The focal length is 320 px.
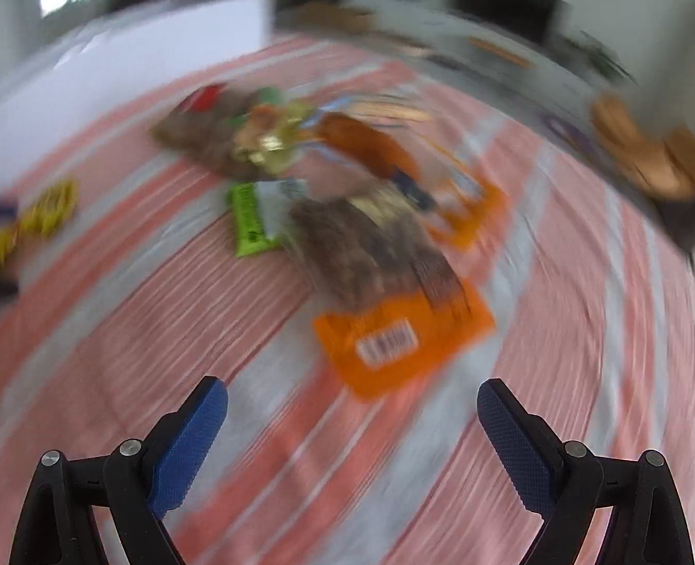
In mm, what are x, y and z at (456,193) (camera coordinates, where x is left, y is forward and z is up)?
(-89, 246, 74)

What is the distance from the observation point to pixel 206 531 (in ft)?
0.34

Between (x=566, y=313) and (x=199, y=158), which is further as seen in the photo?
(x=199, y=158)

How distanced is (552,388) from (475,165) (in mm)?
216

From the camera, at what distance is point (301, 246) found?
18.5 centimetres

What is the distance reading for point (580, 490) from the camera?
0.150 ft

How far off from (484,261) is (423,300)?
74 mm

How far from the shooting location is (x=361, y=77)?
1.235 ft

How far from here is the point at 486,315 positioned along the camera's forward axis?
0.590 ft

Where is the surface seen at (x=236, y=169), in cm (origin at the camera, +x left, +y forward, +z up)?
(8.3, 21.9, 8.4)

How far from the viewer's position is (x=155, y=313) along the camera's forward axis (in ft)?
0.53

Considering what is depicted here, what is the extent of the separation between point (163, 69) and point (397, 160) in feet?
1.00

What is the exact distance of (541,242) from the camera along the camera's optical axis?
0.24 meters

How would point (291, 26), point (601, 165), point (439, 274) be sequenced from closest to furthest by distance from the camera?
point (439, 274) → point (601, 165) → point (291, 26)

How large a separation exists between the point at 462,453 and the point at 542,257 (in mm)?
171

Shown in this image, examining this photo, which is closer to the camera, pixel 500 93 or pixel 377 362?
pixel 377 362

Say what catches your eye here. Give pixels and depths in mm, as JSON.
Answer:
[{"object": "orange packet", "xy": [406, 344], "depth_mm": 162}]

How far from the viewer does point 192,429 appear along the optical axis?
0.261 ft
